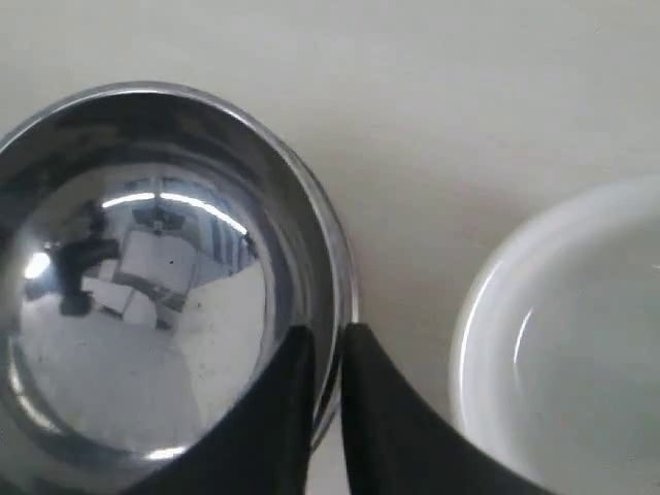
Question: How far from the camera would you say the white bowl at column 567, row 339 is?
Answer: 19.5 cm

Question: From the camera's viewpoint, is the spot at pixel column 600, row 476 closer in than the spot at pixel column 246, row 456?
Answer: no

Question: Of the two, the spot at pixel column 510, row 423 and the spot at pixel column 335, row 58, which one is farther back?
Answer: the spot at pixel column 335, row 58

